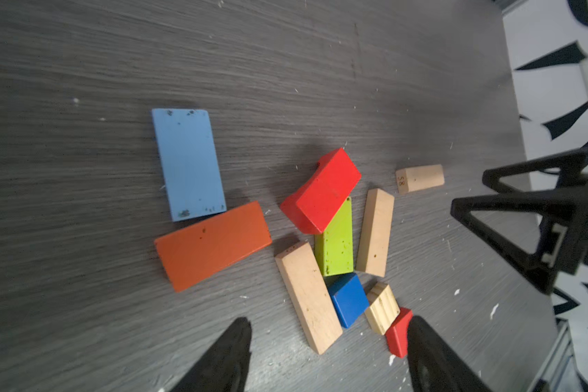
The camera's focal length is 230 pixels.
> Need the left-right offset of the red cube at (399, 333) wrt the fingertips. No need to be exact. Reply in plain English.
That's 3 in right.
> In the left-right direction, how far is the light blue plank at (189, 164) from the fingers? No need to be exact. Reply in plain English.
From here, 3 in left.
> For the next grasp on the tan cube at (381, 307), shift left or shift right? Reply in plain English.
Hmm, right.
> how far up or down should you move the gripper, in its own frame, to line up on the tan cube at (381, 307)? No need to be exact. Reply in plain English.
The up/down offset of the tan cube at (381, 307) from the tool axis, in the end effector's frame, is 4 in down.
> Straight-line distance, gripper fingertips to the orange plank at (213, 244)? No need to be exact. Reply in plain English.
Approximately 3 in.
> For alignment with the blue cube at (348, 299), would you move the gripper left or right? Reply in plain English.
Hmm, right.
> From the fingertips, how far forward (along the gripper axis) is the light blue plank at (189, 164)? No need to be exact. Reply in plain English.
Something like 3 in.
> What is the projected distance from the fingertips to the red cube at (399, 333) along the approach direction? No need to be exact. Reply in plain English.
About 3 in.
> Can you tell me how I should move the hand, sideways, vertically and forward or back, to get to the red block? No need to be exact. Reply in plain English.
The move is 0 in left, 1 in up and 4 in forward.
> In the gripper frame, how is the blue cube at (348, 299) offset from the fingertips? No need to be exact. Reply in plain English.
Measured from the fingertips in gripper coordinates, the blue cube at (348, 299) lies 1 in right, 3 in down and 3 in forward.
